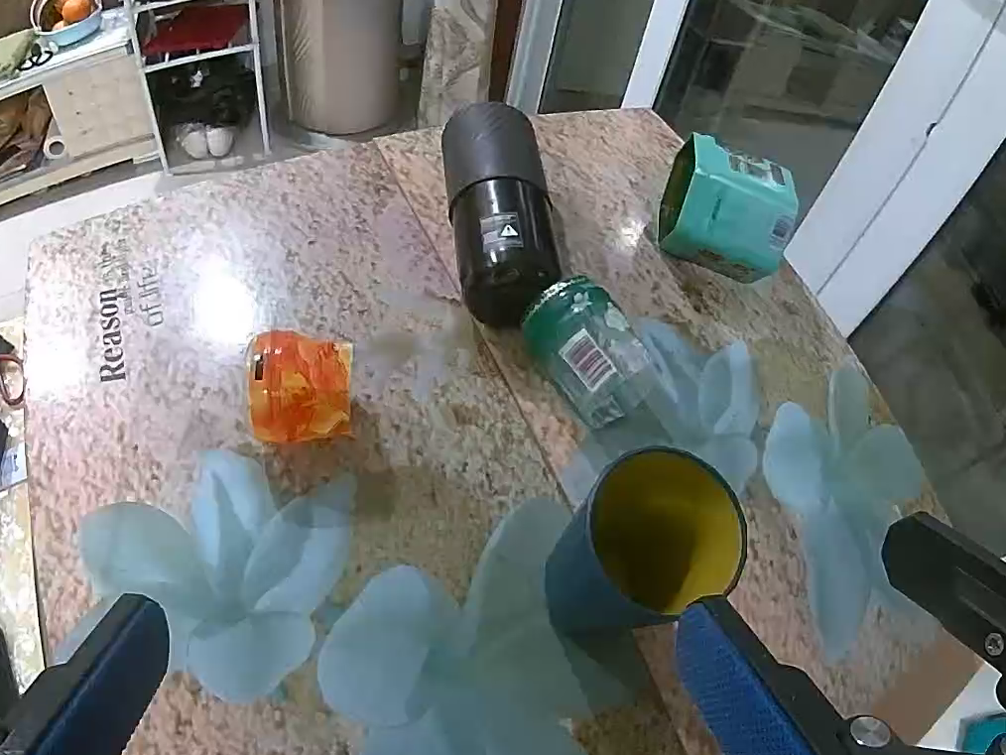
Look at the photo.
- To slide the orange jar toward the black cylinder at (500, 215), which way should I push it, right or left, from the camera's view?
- Right
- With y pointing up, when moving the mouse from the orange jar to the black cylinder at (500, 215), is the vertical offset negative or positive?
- Positive
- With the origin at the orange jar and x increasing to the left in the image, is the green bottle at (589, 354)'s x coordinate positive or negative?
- Negative
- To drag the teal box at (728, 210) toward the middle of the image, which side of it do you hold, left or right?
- Left
